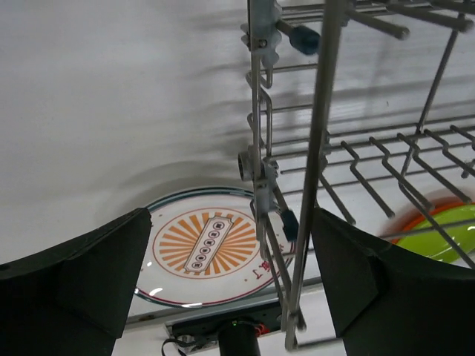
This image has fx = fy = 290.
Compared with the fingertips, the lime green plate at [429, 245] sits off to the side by 27.8 cm right.
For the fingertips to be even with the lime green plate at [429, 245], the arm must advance 10.7 cm.
